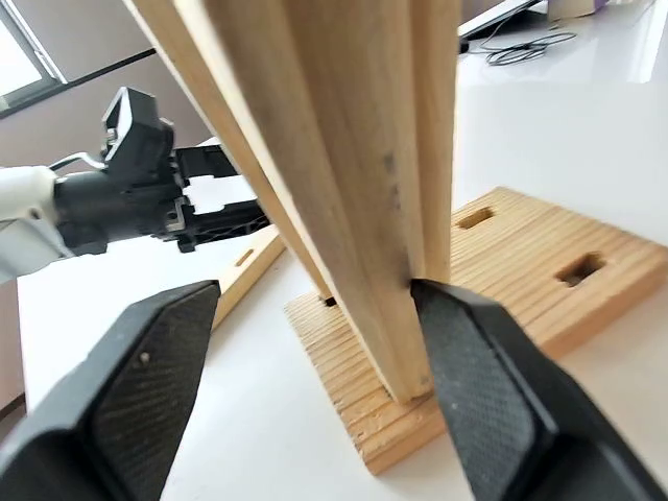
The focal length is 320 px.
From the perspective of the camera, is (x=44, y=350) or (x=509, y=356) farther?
(x=44, y=350)

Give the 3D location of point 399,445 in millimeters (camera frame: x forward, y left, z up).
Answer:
(155, -36, -86)

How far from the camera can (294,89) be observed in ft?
0.210

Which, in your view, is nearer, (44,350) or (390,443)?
(390,443)

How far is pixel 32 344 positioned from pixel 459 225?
18.81 inches

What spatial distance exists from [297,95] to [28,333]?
1.641 ft

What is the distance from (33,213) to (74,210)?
0.078 ft

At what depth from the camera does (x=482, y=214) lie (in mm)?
251

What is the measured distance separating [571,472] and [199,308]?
0.279 ft

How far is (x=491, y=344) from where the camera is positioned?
6.1 centimetres

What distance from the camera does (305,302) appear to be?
0.242 meters

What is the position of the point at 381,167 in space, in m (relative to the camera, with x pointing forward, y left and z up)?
(0.075, -0.013, 0.024)

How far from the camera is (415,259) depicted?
0.328 ft

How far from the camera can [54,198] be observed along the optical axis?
0.742 feet

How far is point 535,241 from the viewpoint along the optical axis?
0.688ft

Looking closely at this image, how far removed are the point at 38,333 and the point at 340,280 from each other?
1.504 feet

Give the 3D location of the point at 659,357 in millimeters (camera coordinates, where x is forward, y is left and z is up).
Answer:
(155, -165, -44)

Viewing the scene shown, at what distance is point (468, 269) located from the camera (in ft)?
0.693

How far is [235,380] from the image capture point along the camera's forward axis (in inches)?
9.28

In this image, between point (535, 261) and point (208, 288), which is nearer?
point (208, 288)

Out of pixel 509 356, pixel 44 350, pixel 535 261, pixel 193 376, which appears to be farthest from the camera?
pixel 44 350

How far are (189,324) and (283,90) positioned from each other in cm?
5.9

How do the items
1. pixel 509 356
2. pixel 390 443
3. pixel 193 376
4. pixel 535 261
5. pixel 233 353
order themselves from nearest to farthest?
pixel 509 356, pixel 193 376, pixel 390 443, pixel 535 261, pixel 233 353
